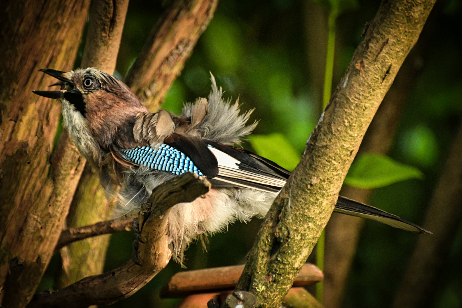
wondering how long the ruffled bird is
Measure in m. Roughly is fine. about 0.33 meters
Can I get the width of the ruffled bird in m? Roughly is fine. about 0.15 meters
the depth at the ruffled bird in m? Roughly is fine. about 0.48 meters
